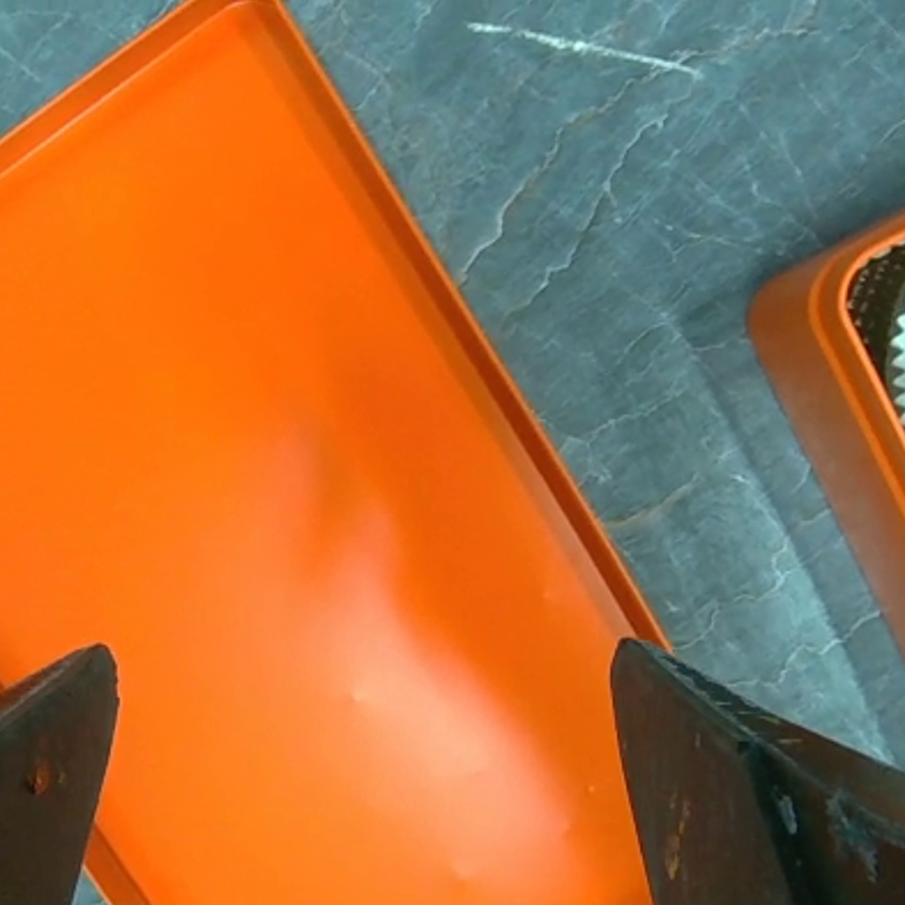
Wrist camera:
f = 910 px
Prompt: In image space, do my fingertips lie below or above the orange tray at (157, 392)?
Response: below

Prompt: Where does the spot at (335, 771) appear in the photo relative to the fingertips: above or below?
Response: below

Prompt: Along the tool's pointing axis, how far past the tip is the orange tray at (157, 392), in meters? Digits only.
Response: 0.140

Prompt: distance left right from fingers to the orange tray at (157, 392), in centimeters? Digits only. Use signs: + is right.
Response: -6.6

